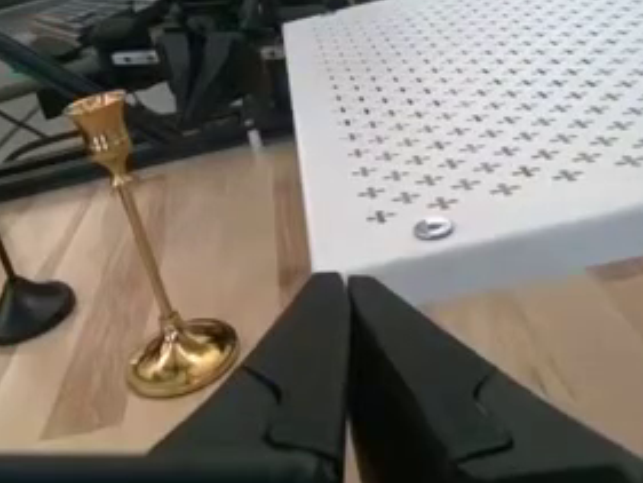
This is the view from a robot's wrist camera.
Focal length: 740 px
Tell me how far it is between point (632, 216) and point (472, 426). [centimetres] 11.0 centimetres
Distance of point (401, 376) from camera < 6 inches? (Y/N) Y
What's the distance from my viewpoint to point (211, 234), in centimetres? 58.9 centimetres
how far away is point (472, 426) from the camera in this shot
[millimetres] 64 millimetres
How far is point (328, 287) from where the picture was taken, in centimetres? 9.8 centimetres
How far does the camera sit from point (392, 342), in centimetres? 8.1 centimetres
